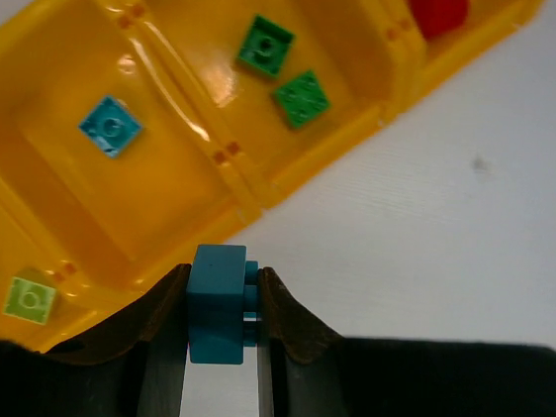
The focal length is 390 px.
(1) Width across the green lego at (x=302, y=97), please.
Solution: 3.1 centimeters
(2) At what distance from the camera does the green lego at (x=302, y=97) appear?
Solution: 27.5 centimeters
